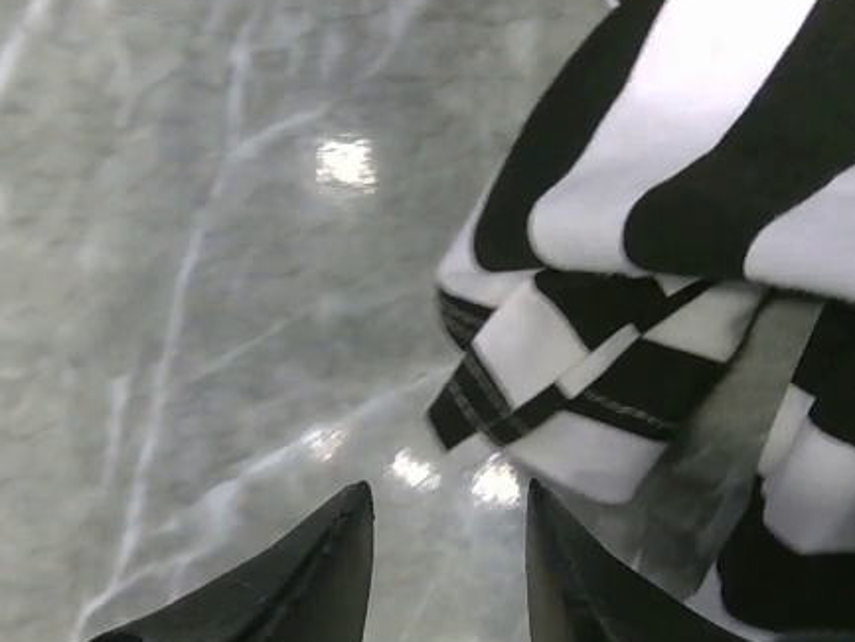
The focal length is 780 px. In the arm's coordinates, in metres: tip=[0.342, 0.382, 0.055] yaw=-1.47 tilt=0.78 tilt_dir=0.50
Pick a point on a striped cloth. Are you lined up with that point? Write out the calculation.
Striped cloth: at (846, 123)
Going straight down, the gripper lands at: (509, 465)
Gap right in the image ≈ 0.065 m
Gap up in the image ≈ 0.063 m
Image right, in the arm's axes = (cos(yaw), sin(yaw)) = (cos(-1.47), sin(-1.47)) = (0.101, -0.995)
Image up, in the arm's axes = (-sin(yaw), cos(yaw)) = (0.995, 0.101)
Move = gap right · image right + gap up · image up = 0.065 · (0.101, -0.995) + 0.063 · (0.995, 0.101) = (0.069, -0.058) m
Goal = tip + move = (0.342, 0.382) + (0.069, -0.058) = (0.411, 0.324) m
Distance to move = √(0.069² + (-0.058)²) = 0.090 m
Lined up (within 0.02 m)? 0.090 ≥ 0.02, so no
